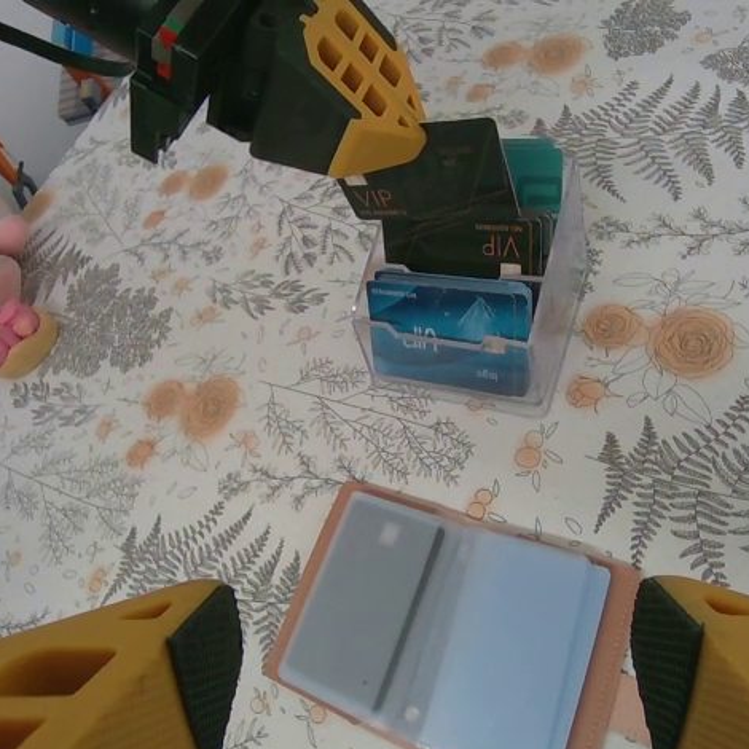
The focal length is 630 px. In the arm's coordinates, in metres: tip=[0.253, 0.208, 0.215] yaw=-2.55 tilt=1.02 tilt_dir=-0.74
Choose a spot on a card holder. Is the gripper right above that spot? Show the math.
Card holder: pixel (461, 638)
Going straight down, the gripper lands at: (612, 689)
Error right in the image: about -0.061 m
Error up in the image: about 0.022 m
Image right, in the arm's axes = (cos(yaw), sin(yaw)) = (cos(-2.55), sin(-2.55)) = (-0.830, -0.558)
Image up, in the arm's axes = (-sin(yaw), cos(yaw)) = (0.558, -0.830)
Move = error right * image right + error up * image up = -0.061 * (-0.830, -0.558) + 0.022 * (0.558, -0.830) = (0.063, 0.016) m
Goal = tip + move = (0.253, 0.208) + (0.063, 0.016) = (0.316, 0.224) m
Length of the move = sqrt(0.063^2 + 0.016^2) = 0.065 m
Lined up (within 0.02 m)? 0.065 >= 0.02, so no
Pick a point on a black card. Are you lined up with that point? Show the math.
Black card: pixel (458, 179)
Going straight down, the gripper lands at: (612, 689)
Error right in the image: about -0.025 m
Error up in the image: about 0.194 m
Image right, in the arm's axes = (cos(yaw), sin(yaw)) = (cos(-2.55), sin(-2.55)) = (-0.830, -0.558)
Image up, in the arm's axes = (-sin(yaw), cos(yaw)) = (0.558, -0.830)
Move = error right * image right + error up * image up = -0.025 * (-0.830, -0.558) + 0.194 * (0.558, -0.830) = (0.129, -0.147) m
Goal = tip + move = (0.253, 0.208) + (0.129, -0.147) = (0.382, 0.061) m
Length of the move = sqrt(0.129^2 + (-0.147)^2) = 0.196 m
Lined up (within 0.02 m)? 0.196 >= 0.02, so no
